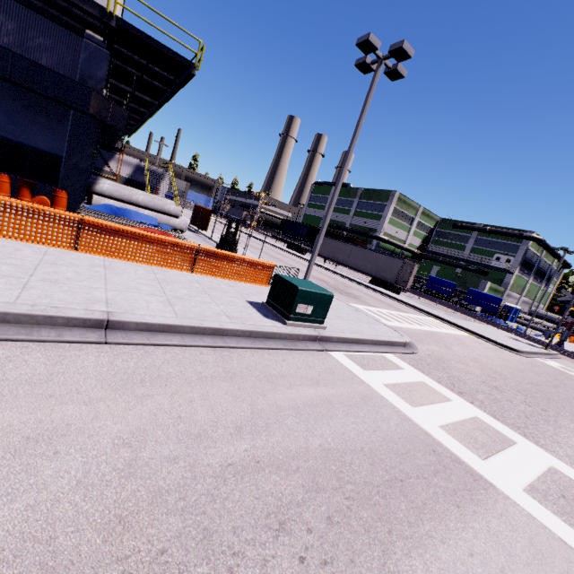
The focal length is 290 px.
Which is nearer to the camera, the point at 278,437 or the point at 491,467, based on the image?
the point at 278,437

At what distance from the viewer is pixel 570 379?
605 inches

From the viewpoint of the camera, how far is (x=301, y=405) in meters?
4.79

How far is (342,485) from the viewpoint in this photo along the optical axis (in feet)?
11.3

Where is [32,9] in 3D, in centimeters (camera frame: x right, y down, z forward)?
(-1003, -1095, 1132)

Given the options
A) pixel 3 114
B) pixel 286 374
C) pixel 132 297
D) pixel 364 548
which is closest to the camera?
pixel 364 548

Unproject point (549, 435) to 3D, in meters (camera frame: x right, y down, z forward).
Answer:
(6.41, 3.63, 7.01)

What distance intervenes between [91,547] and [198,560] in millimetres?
799

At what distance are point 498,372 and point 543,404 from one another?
7.53ft

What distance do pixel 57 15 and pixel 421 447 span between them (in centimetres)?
1930

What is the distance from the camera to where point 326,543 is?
8.92 ft

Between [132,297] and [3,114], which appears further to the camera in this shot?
[3,114]

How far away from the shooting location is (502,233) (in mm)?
48656

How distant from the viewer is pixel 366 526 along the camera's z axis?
303 centimetres

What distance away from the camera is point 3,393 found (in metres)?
3.16

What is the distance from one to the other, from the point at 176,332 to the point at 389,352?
263 inches

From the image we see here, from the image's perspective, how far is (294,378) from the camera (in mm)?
5641

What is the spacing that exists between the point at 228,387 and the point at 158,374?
1082 millimetres

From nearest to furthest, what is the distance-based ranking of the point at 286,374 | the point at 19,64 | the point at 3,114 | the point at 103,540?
the point at 103,540
the point at 286,374
the point at 19,64
the point at 3,114

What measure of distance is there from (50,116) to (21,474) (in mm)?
15993

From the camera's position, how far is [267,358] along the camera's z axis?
6098mm

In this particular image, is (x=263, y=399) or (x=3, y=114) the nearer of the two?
(x=263, y=399)

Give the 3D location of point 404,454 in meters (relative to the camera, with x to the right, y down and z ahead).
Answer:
(1.80, 2.58, 4.42)
